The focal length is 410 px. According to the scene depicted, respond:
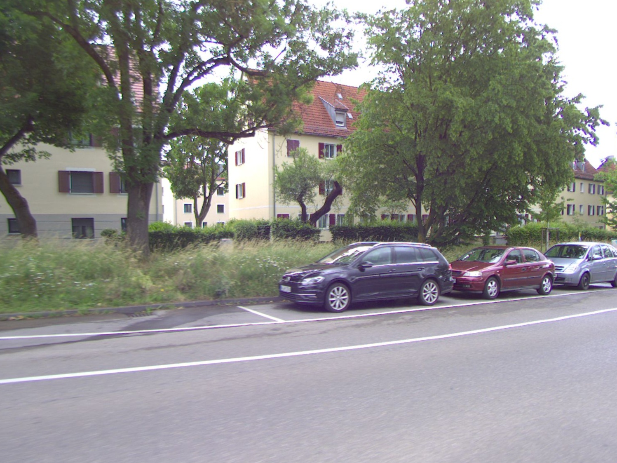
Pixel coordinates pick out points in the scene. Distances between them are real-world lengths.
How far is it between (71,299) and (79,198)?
63.8ft

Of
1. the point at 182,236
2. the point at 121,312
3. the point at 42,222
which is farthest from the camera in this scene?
the point at 42,222

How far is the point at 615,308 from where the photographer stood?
31.6 feet

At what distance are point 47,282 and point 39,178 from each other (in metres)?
19.3

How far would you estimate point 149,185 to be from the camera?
15023 millimetres

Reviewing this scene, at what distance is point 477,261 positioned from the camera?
38.2ft

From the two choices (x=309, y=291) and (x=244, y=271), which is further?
(x=244, y=271)

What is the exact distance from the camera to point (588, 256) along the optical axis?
48.8 ft

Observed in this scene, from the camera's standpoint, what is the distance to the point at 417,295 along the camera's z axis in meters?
9.92

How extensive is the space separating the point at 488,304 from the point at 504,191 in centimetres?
1131

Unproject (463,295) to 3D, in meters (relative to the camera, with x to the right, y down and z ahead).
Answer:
(4.21, 1.69, 11.34)

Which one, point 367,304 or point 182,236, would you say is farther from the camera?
point 182,236

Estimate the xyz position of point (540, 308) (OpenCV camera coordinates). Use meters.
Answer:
(5.26, 1.68, 9.54)

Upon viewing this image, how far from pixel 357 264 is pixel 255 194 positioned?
25543mm

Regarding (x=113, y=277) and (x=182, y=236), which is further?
(x=182, y=236)

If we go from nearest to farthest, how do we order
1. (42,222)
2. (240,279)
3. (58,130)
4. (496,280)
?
(240,279) < (496,280) < (58,130) < (42,222)

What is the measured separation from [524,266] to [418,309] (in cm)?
508

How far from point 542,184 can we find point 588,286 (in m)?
11.0

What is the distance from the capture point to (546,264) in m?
12.9

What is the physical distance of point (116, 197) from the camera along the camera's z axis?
25.5m

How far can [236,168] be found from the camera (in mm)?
37427

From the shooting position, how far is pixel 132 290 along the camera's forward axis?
28.5ft

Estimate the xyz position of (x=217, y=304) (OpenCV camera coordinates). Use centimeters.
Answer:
(-213, 162, 925)
